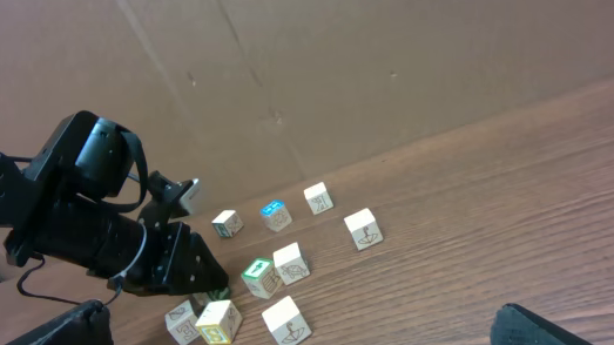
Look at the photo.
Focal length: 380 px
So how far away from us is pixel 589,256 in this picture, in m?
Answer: 0.288 m
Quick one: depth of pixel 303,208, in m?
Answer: 0.566 m
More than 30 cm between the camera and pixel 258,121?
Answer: yes
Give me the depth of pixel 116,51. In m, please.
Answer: 0.604 m
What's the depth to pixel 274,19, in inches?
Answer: 21.6 in
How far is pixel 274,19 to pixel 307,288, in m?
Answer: 0.375 m
